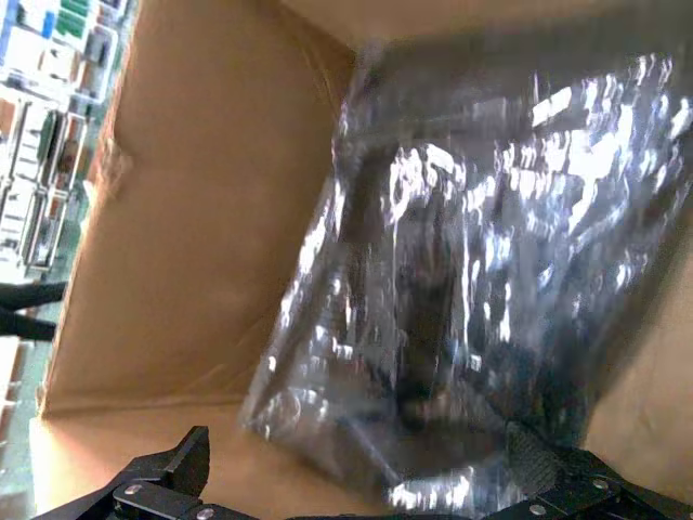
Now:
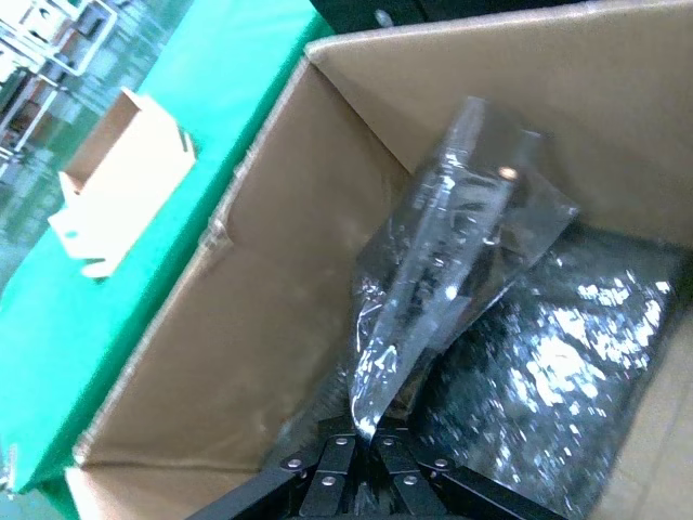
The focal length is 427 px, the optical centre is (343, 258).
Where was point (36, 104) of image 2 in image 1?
[74, 142]
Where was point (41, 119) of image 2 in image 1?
[82, 154]
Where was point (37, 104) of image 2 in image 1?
[74, 141]
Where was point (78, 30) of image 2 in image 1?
[89, 60]
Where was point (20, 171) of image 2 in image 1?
[78, 207]
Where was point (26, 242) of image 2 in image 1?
hidden
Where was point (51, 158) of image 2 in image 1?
hidden
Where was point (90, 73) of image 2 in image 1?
[110, 97]
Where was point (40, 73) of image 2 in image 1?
[69, 111]
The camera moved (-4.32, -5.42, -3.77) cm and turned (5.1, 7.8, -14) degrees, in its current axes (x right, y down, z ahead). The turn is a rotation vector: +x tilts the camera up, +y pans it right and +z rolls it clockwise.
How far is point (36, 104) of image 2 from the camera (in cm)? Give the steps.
Same point in image 1: (74, 142)
Lens distortion: small
Without the rotation = (74, 142) rotated by (-5.1, -7.8, 14) degrees = (30, 100)
Parallax in x = 30 - 36 = -6 px, too small to triangulate
Depth ≈ 562.8 cm
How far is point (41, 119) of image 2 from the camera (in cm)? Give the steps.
Same point in image 1: (82, 154)
Lens distortion: small
Without the rotation = (82, 154) rotated by (-5.1, -7.8, 14) degrees = (35, 114)
Parallax in x = 35 - 41 = -6 px, too small to triangulate
Depth ≈ 565.4 cm
